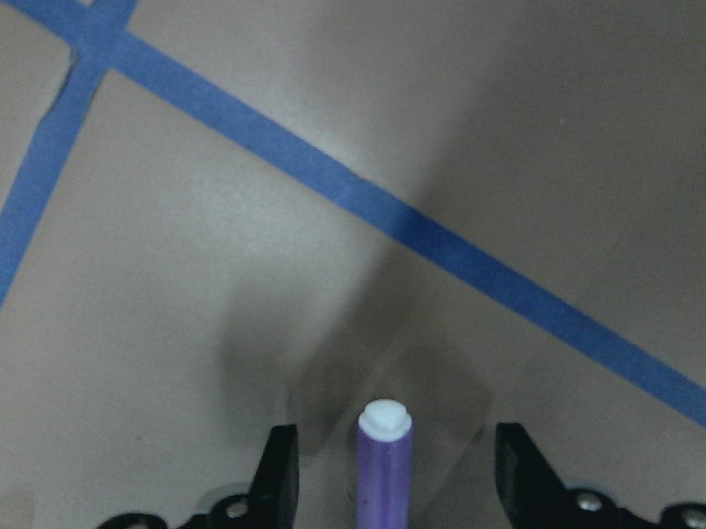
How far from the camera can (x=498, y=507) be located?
169 mm

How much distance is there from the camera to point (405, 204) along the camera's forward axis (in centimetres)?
14.4

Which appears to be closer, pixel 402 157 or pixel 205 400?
pixel 402 157

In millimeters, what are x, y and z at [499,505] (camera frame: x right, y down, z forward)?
(47, 80, 169)

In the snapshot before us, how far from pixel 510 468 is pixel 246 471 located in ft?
0.278

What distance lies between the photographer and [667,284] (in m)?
0.149

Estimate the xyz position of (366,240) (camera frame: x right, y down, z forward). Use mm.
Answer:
(3, -7, 148)

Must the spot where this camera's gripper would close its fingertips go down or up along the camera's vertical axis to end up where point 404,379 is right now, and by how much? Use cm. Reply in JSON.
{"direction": "up", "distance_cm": 2.2}

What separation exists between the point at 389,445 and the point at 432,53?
0.365 feet

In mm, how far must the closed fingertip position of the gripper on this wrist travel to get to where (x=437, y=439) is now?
15

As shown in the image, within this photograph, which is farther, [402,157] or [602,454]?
[602,454]

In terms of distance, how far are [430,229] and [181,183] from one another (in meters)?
0.072

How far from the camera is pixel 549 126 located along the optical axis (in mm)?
137

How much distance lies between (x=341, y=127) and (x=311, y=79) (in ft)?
0.047

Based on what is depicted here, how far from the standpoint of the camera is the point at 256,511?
107 mm

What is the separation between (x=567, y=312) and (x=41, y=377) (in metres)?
0.164

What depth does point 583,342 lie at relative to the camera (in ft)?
0.509

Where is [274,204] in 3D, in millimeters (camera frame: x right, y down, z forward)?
(-24, -17, 146)

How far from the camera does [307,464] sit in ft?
0.551

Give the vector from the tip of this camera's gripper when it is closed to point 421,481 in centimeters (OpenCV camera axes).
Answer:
(0.9, 1.4, 0.9)

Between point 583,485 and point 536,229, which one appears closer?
point 536,229

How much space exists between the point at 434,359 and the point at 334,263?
0.043 metres

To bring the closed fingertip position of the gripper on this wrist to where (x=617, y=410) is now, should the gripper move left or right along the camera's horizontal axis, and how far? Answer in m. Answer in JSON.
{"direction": "right", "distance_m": 0.070}

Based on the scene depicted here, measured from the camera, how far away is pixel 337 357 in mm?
158

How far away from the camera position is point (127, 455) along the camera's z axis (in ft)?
0.550
